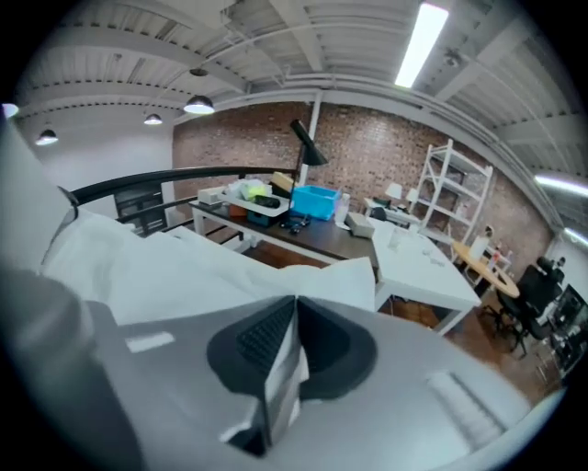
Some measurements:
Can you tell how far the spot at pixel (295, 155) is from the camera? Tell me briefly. I'd say 2.61 meters.
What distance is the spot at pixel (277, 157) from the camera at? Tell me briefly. 2.76 meters.
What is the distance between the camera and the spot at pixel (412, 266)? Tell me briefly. Estimated at 0.52 meters.
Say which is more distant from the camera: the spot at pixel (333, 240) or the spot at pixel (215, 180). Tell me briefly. That would be the spot at pixel (215, 180).
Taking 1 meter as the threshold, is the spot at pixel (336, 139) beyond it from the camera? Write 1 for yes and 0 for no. 1
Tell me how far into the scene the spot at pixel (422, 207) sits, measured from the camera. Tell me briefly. That's 2.00 meters.
